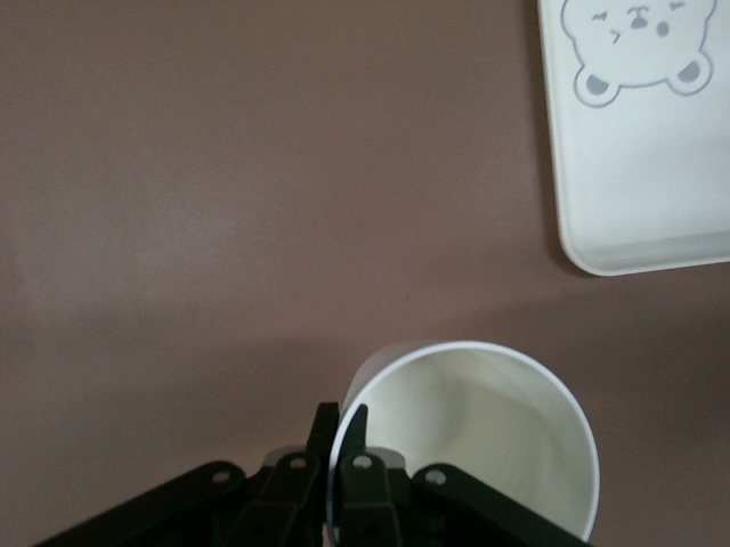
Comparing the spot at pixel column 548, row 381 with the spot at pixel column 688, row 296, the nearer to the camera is the spot at pixel column 548, row 381.
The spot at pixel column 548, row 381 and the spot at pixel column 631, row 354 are 22 centimetres apart.
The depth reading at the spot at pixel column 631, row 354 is 32 centimetres.
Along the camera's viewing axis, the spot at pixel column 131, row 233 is 32 centimetres out.
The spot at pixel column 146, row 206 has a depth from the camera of 32 centimetres.
